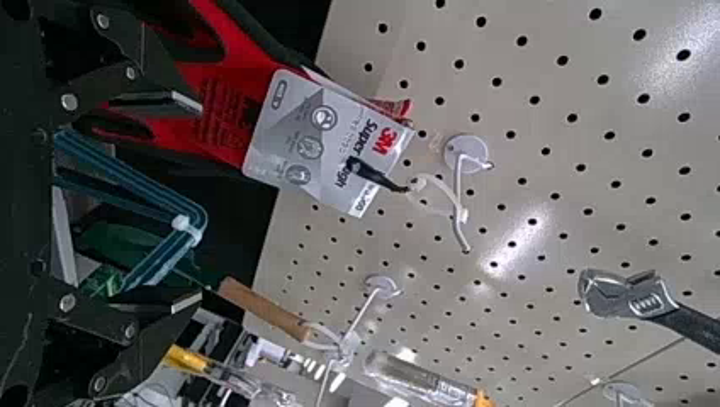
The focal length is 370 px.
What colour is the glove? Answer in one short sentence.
The glove is red and black.
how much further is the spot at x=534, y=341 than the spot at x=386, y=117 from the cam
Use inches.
The spot at x=534, y=341 is 6.9 inches farther back.
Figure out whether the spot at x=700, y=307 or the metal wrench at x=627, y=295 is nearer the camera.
The metal wrench at x=627, y=295 is nearer.
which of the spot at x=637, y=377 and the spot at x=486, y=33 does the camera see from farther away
The spot at x=637, y=377 is the more distant one.
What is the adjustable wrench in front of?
The perforated board
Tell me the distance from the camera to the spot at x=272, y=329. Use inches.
Its depth is about 20.3 inches.
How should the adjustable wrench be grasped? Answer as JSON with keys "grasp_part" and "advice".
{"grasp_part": "dark handle", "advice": "Grip the handle firmly, as the metal head is heavy, and lift it clear of the board."}
